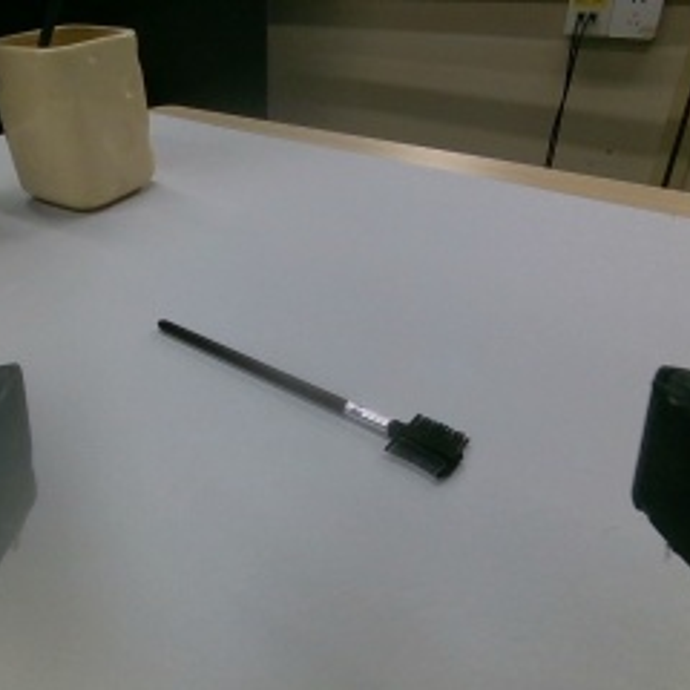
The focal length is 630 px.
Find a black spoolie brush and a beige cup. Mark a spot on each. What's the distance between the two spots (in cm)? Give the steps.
Black spoolie brush: pixel (426, 441), depth ≈ 23.4 cm
Beige cup: pixel (67, 84), depth ≈ 39.5 cm
Difference in the image plane ≈ 27.5 cm
Depth difference = 39.5 − 23.4 = 16.1 cm
Total distance = √(difference in the image plane² + depth difference²) = √(27.5² + 16.1²) = 31.9 cm
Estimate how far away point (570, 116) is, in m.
1.371
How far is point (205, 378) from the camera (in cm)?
28.1
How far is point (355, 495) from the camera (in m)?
0.220
